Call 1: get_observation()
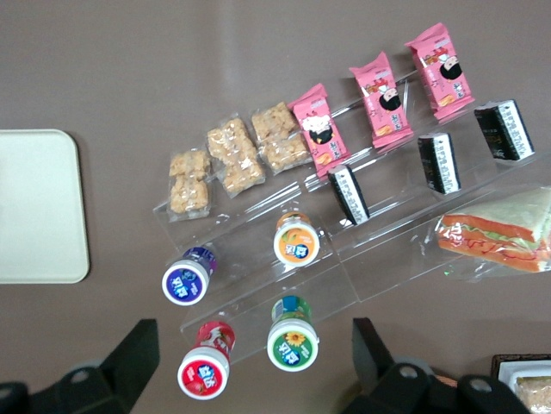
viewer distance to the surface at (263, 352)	61.1 centimeters
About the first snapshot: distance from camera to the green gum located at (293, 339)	35.5 centimeters
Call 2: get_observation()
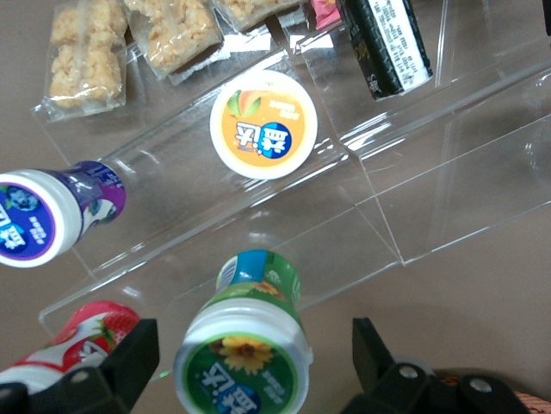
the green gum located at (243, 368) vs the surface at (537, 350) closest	The green gum located at (243, 368)
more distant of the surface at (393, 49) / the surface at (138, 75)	The surface at (138, 75)
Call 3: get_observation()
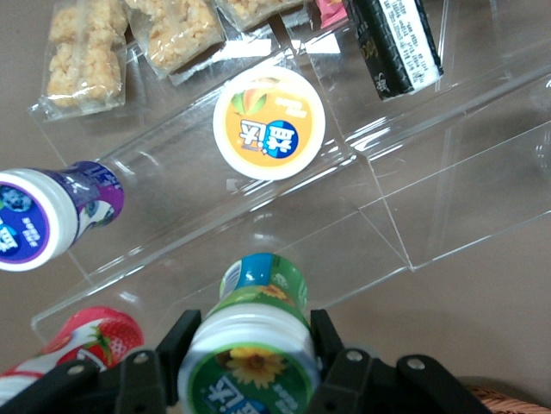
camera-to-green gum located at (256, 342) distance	11.4 centimeters
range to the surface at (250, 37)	30.4 centimeters
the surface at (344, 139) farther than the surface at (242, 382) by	20.6 centimeters
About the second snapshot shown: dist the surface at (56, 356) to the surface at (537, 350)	47.4 centimeters
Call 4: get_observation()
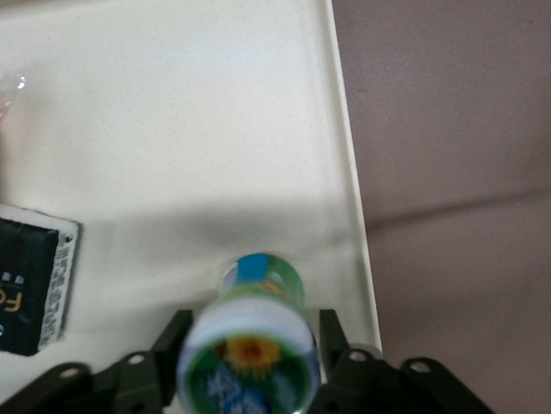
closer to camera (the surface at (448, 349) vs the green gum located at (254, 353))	The green gum located at (254, 353)
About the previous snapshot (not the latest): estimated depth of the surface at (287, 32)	30.1 centimeters
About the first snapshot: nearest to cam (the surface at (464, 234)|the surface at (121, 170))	The surface at (464, 234)
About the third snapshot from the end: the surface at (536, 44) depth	30.6 centimeters
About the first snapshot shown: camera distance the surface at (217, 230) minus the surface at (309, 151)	7.8 centimeters
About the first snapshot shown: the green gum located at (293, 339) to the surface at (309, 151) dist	26.6 centimeters
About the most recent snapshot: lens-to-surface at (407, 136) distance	19.3 centimeters
